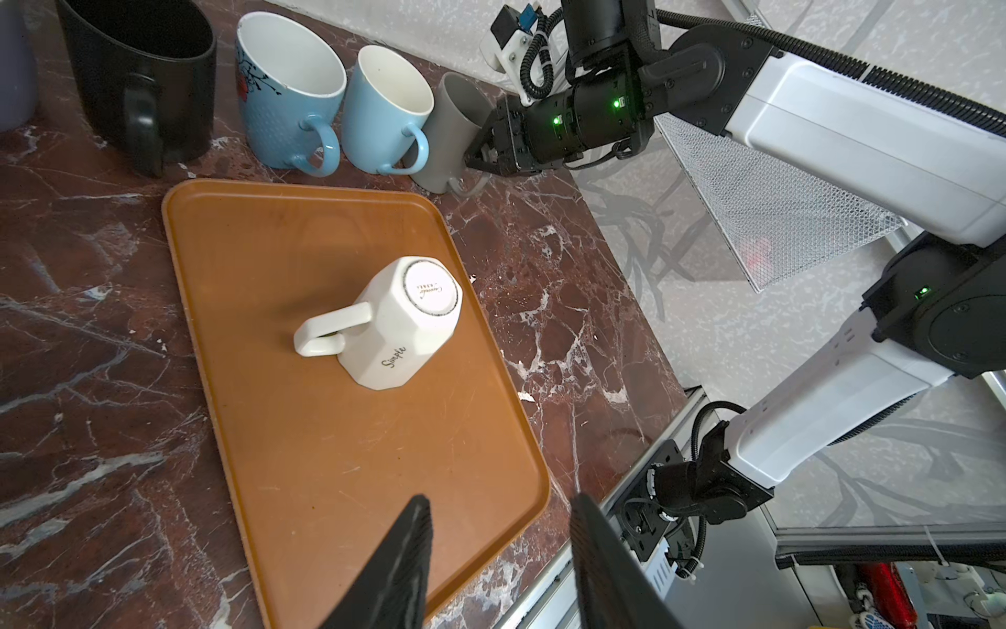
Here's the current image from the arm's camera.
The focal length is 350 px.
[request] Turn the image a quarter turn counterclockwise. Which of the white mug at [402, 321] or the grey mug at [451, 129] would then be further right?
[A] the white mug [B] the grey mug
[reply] [A]
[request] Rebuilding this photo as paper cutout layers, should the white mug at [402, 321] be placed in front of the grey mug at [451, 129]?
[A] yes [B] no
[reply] [A]
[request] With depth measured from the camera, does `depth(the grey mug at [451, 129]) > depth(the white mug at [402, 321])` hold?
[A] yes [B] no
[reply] [A]
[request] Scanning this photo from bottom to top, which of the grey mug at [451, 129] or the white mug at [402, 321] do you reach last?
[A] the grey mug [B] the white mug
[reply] [A]
